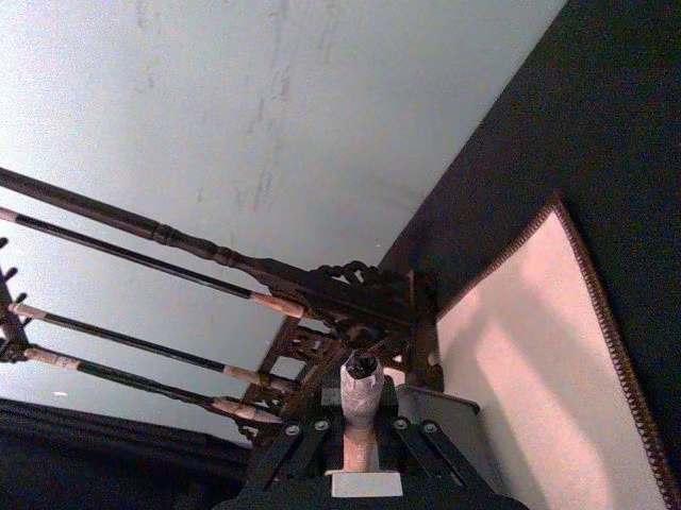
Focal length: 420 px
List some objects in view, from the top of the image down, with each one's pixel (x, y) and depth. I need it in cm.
1. black curtain: [592, 116], 22.4 cm
2. dark wooden rack: [331, 312], 28.6 cm
3. beige rug: [533, 340], 20.9 cm
4. black stick: [231, 407], 43.3 cm
5. gray trash bin: [455, 417], 21.9 cm
6. black curtain: [52, 458], 94.2 cm

